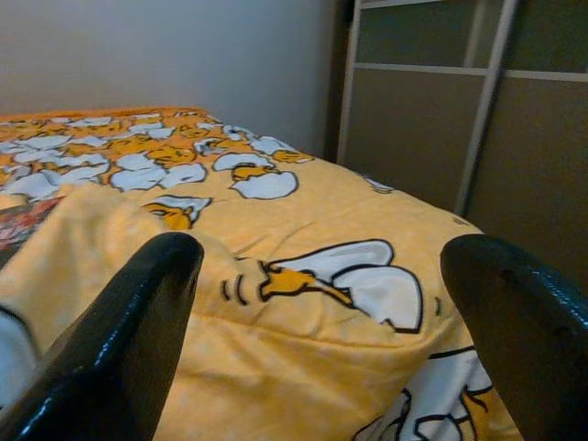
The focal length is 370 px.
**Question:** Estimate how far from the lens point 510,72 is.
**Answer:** Somewhere near 106.3 cm.

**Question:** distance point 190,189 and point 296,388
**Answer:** Roughly 42.7 cm in a straight line.

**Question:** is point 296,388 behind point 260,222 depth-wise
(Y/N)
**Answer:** N

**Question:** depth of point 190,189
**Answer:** Point 190,189 sits about 65.4 cm away.

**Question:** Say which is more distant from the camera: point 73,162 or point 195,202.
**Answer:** The more distant is point 73,162.

